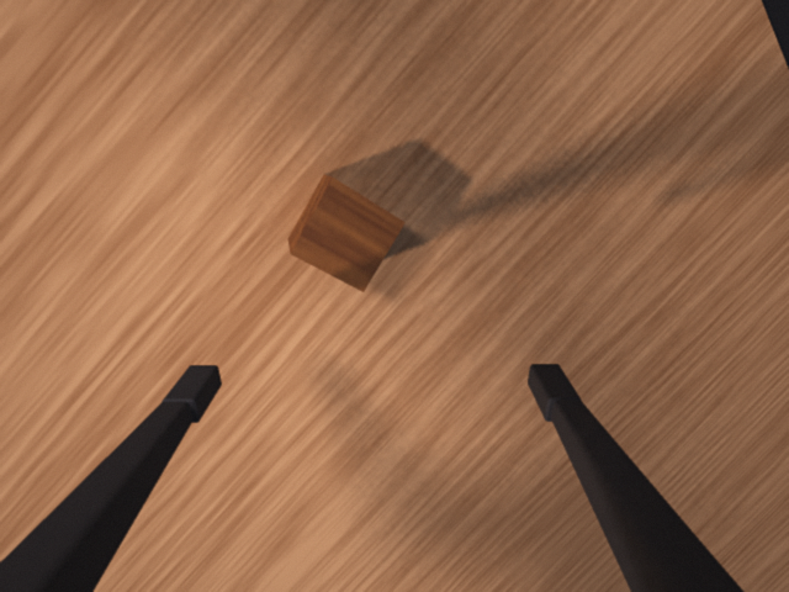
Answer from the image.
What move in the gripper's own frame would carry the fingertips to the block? 0.01 m to the left, 0.03 m up, 0.05 m forward.
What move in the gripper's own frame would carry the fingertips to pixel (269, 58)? 0.04 m to the left, 0.09 m up, 0.08 m forward.
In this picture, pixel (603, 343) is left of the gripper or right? Right.
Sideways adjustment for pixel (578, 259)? 0.11 m to the right.
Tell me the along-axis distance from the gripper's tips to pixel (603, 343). 0.12 m.
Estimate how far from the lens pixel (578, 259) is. 0.24 m.
